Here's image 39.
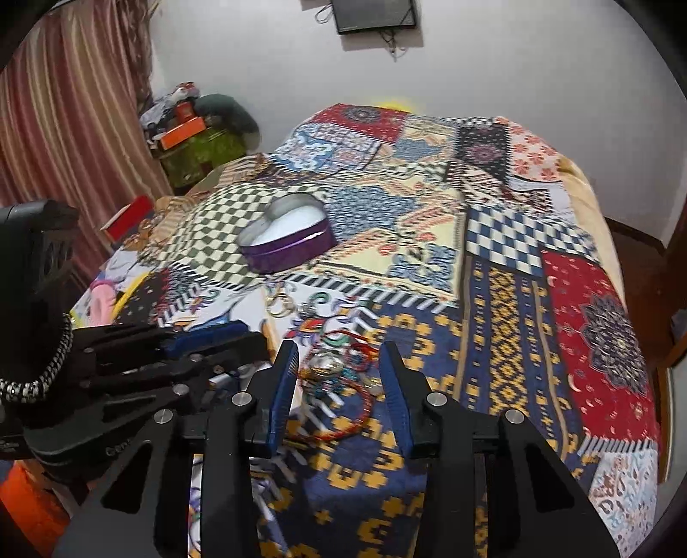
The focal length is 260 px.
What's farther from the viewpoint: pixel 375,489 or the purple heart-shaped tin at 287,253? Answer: the purple heart-shaped tin at 287,253
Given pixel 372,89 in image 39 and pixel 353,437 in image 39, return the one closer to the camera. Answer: pixel 353,437 in image 39
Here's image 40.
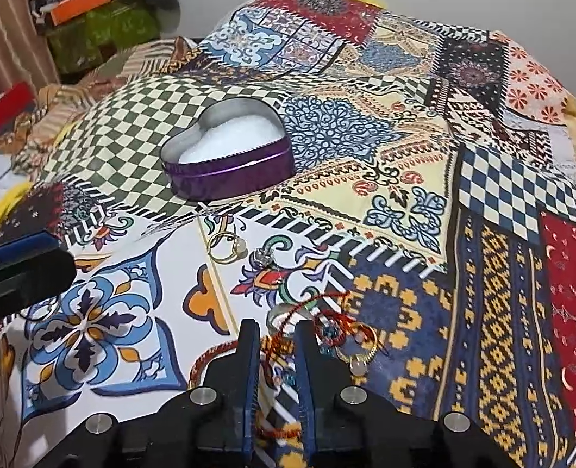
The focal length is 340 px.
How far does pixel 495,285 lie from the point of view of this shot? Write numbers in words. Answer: seven inches
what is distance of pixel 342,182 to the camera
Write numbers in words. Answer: eight inches
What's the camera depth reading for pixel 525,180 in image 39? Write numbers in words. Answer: seventeen inches
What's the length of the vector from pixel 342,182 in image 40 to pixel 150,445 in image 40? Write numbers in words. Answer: seven inches
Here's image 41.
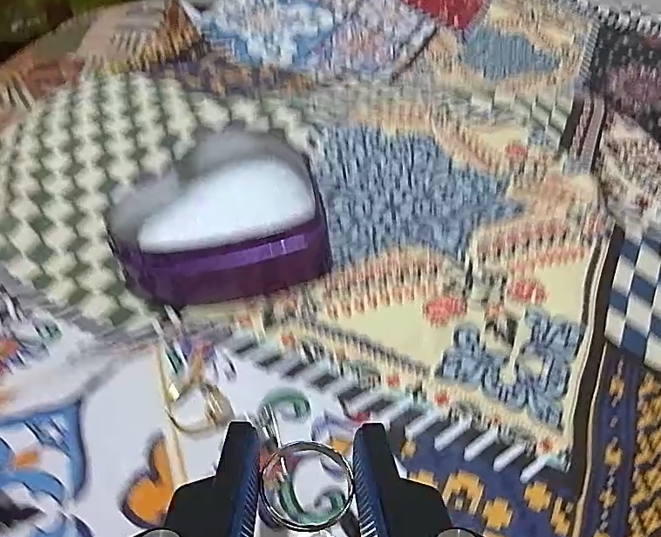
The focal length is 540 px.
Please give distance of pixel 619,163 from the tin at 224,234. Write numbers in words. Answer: twelve inches
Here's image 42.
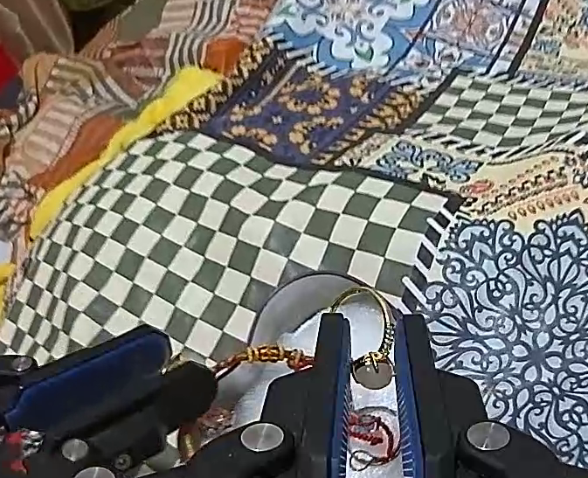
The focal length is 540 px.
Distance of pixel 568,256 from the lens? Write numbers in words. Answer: eight inches
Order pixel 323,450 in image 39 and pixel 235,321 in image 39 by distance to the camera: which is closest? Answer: pixel 323,450 in image 39
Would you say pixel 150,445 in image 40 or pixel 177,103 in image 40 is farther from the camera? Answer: pixel 177,103 in image 40
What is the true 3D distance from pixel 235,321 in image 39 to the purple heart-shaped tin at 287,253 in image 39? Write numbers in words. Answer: four inches
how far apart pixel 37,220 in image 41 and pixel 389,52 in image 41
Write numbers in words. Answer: fifteen inches
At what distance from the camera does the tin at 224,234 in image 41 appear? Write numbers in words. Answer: nine inches
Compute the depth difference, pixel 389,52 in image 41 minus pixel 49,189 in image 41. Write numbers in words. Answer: nine inches
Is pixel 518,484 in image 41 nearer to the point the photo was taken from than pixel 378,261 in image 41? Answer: yes
